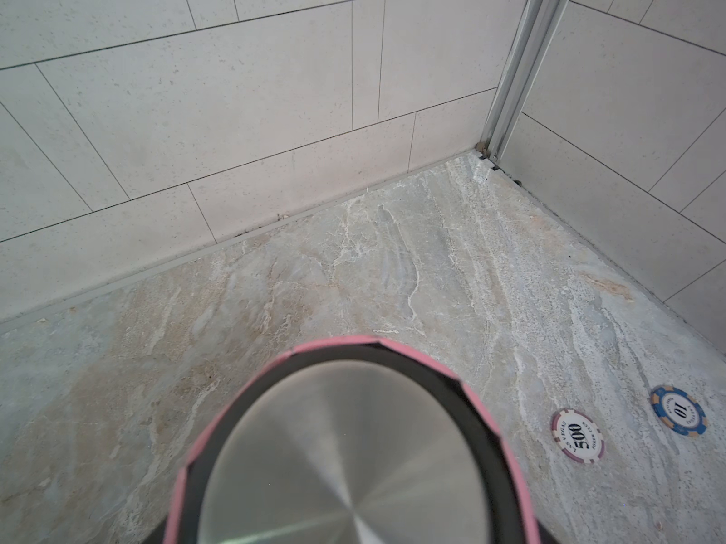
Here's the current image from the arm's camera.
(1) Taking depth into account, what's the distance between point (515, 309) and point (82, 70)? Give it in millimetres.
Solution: 433 millimetres
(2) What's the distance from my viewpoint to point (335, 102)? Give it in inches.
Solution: 13.8 inches
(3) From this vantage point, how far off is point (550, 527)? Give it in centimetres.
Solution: 22.4 centimetres
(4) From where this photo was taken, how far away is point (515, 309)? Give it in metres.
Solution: 0.328 metres
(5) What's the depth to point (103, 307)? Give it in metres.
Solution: 0.321 metres
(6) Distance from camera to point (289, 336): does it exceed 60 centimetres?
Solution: no
